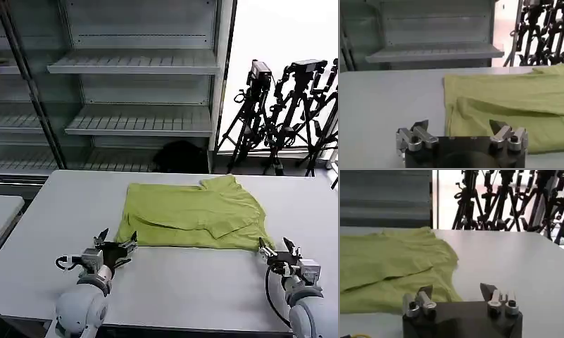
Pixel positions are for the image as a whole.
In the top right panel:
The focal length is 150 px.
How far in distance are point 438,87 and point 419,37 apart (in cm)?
99.9

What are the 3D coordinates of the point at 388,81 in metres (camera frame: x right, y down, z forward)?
(-0.185, -0.007, 0.433)

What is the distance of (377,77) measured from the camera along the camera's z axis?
0.466 meters

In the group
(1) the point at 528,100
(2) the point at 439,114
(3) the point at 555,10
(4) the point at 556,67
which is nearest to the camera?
(2) the point at 439,114

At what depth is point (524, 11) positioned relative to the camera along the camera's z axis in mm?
1128

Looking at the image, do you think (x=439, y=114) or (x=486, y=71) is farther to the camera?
(x=486, y=71)

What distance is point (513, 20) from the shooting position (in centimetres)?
128.9

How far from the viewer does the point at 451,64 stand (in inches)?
53.15

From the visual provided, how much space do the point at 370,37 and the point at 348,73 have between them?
0.674 m

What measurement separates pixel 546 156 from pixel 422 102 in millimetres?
236

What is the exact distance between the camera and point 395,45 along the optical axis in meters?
1.266

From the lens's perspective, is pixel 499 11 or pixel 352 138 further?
pixel 499 11

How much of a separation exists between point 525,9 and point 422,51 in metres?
0.810

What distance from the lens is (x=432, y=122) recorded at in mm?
262

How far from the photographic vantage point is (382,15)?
120.1 centimetres

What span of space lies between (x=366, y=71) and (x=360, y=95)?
0.181 meters

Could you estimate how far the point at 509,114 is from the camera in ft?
0.914

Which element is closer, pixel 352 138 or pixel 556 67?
pixel 352 138

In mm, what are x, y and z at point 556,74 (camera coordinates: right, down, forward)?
(311, -29, 447)

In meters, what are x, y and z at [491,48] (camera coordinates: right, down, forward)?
(0.286, -0.260, 1.100)

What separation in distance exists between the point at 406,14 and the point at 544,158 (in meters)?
1.296

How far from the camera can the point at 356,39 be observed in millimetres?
898

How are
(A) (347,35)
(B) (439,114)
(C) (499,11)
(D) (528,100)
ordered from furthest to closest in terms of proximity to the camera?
(C) (499,11) → (A) (347,35) → (D) (528,100) → (B) (439,114)
